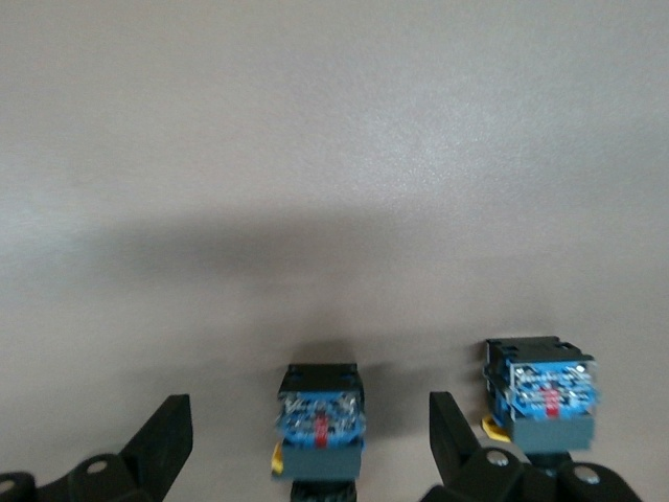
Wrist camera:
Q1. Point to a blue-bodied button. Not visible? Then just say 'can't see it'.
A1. (321, 424)

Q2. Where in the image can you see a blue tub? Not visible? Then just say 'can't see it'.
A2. can't see it

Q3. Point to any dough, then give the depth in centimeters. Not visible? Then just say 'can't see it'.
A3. can't see it

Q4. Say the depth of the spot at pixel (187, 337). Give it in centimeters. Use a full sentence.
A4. The spot at pixel (187, 337) appears at a camera distance of 18.4 centimeters.

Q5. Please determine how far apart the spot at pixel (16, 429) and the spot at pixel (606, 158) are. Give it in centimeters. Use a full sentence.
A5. As the crow flies, the spot at pixel (16, 429) to the spot at pixel (606, 158) is 29.5 centimeters.

